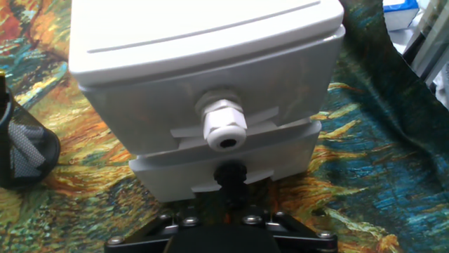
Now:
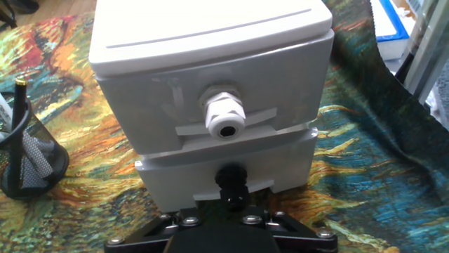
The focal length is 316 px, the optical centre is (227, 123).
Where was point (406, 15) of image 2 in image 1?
out of view
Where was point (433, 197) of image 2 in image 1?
[433, 182]
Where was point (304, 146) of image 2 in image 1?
[306, 141]
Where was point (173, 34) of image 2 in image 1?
[164, 35]
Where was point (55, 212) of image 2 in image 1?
[51, 203]
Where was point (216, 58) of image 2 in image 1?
[213, 63]
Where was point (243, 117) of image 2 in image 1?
[245, 127]
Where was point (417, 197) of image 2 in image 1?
[418, 182]
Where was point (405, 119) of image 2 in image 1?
[410, 102]
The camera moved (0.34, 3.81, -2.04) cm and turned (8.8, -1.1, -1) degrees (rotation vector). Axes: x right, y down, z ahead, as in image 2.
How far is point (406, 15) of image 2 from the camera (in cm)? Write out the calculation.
Match in image 1: out of view, so can't triangulate
Depth: about 51.5 cm
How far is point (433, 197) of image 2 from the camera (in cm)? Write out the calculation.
Match in image 1: (433, 182)
Lens distortion: small
Without the rotation = (433, 182) rotated by (-8.8, 1.1, 1) degrees = (449, 239)
Shift in y = 239 - 197 = 42 px
Pixels from centre = 239 - 123 = 116 px
Depth = (focal length * move down - pixels from centre * move ahead) / shift = (316 * 3.81 - 116 * (-2.04)) / 42 = (1203.96 - (-236.64)) / 42 = 1440.6 / 42 = 34.3 cm
